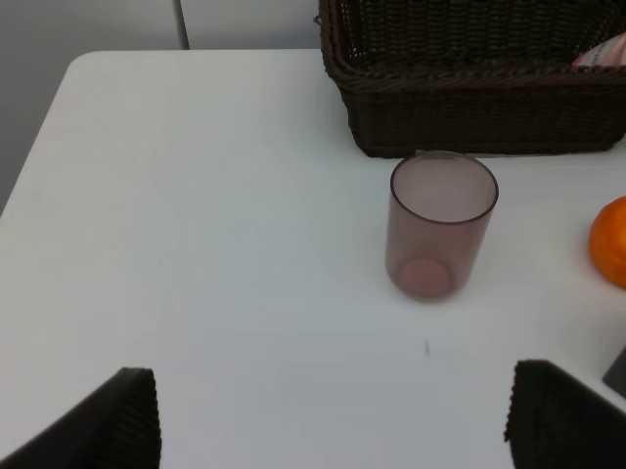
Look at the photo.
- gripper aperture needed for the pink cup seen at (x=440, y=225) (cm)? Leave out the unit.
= 6.4
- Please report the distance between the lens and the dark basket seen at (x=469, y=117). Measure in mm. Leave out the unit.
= 492
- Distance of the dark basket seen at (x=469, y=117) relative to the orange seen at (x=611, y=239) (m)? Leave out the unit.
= 0.146
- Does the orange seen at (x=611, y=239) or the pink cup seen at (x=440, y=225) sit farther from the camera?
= orange
